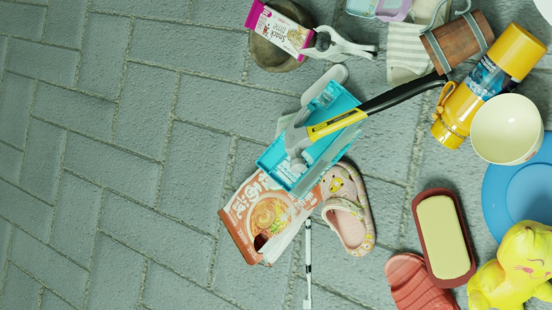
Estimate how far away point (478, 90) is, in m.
0.982
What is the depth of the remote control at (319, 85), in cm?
126.4
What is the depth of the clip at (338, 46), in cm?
118.5
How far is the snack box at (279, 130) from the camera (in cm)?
124.9
